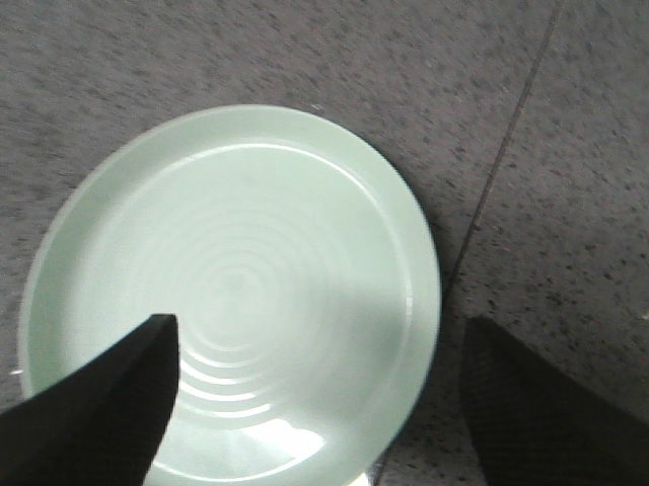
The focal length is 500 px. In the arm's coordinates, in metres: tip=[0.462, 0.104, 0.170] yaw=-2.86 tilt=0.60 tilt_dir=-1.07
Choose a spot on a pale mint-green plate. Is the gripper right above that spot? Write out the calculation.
Pale mint-green plate: pixel (256, 223)
Spot straight below the gripper: (354, 345)
Error right in the picture ≈ -0.049 m
Error up in the picture ≈ 0.058 m
Picture right, in the arm's axes = (cos(yaw), sin(yaw)) = (cos(-2.86), sin(-2.86)) = (-0.961, -0.278)
Picture up, in the arm's axes = (-sin(yaw), cos(yaw)) = (0.278, -0.961)
Move = error right × picture right + error up × picture up = -0.049 × (-0.961, -0.278) + 0.058 × (0.278, -0.961) = (0.063, -0.042) m
Target = tip + move = (0.462, 0.104) + (0.063, -0.042) = (0.525, 0.062) m
Length of the move = √(0.063² + (-0.042)²) = 0.076 m
Lined up (within 0.02 m)? 0.076 ≥ 0.02, so no
